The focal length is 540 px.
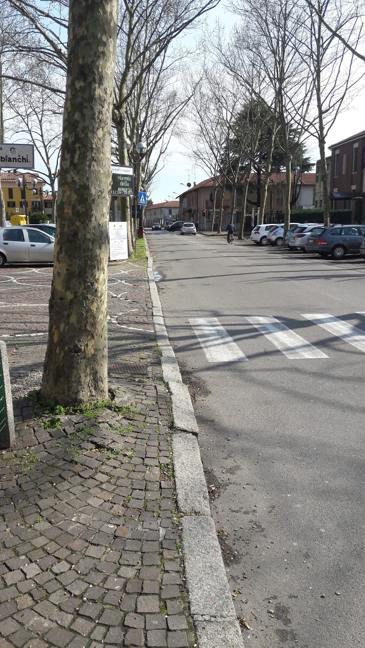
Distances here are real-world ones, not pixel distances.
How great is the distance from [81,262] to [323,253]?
22.2 m

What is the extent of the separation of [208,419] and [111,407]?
110cm

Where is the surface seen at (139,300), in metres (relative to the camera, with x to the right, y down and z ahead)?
(-0.97, -0.52, 12.22)

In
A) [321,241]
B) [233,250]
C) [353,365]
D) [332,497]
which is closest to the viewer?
[332,497]

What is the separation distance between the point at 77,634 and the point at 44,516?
3.11ft

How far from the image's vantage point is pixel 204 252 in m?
30.9

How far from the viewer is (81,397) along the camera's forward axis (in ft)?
15.1

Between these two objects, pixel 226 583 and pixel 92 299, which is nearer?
pixel 226 583

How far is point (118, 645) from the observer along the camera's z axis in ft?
7.77

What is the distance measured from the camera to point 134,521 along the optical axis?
3287 mm

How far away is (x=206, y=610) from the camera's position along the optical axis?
262 cm

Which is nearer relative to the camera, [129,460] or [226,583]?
[226,583]

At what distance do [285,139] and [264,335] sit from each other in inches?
1129

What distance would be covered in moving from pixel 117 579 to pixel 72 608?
286 millimetres

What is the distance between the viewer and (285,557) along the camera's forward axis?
317cm

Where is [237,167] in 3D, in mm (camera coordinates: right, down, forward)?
(5446, -15465, 53219)

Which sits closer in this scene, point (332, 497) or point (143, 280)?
point (332, 497)

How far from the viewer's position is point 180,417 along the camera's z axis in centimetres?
505

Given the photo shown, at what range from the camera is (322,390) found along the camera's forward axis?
6.07m

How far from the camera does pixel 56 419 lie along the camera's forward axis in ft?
14.3

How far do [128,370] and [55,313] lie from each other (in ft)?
6.80

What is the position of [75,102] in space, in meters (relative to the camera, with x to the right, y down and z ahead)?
(-0.85, -1.76, 4.27)

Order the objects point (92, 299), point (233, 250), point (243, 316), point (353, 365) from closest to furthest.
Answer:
point (92, 299)
point (353, 365)
point (243, 316)
point (233, 250)
